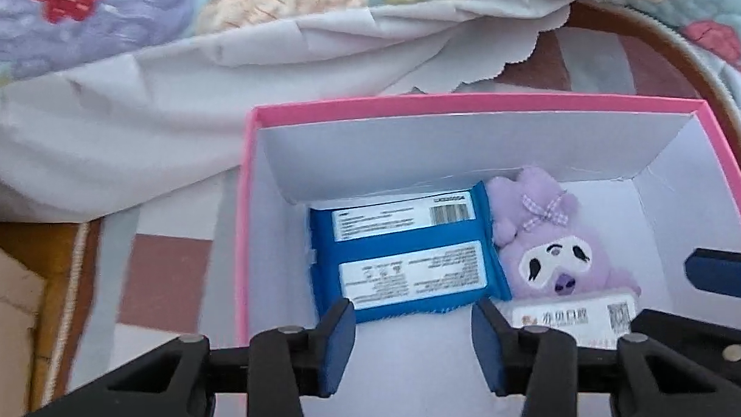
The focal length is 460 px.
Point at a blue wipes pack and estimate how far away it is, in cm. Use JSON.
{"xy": [405, 263], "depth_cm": 28.2}
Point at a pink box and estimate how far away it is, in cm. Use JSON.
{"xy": [466, 103], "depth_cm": 23.6}
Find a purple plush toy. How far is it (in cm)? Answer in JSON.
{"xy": [554, 254], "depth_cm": 26.9}
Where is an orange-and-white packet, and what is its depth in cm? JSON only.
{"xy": [572, 318], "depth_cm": 23.6}
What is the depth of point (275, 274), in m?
0.237
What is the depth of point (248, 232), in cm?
19.5
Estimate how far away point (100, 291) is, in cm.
27.1
